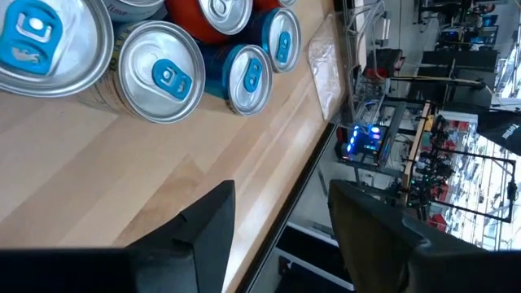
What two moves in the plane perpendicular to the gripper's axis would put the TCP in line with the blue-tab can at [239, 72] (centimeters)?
Move the gripper 2.4 cm to the left and 4.0 cm up.

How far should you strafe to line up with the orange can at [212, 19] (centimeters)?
It comes to 4.0 cm to the left.

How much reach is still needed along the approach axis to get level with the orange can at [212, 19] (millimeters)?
Approx. 94 mm.

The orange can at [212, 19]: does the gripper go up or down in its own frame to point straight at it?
In gripper coordinates, pointing straight at the orange can at [212, 19] requires the gripper to move up.

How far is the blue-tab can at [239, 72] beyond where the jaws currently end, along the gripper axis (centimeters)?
Estimated 10.0 cm.

